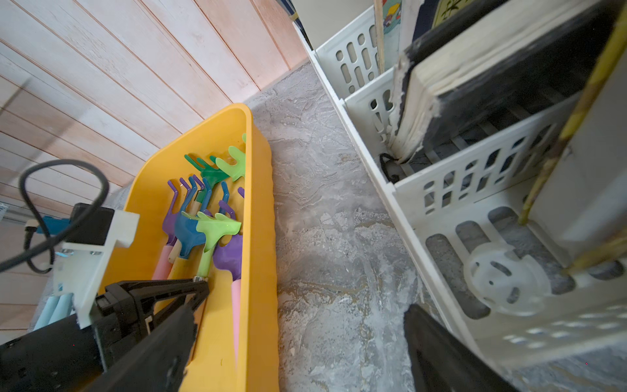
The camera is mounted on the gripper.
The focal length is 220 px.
With 28 cm more along my pointing direction, would I still be short of the pink handle at 164,266? No
Quick one: lateral offset from the jaws to the pink handle at 164,266 in centimetres? Roughly is fine. left by 19
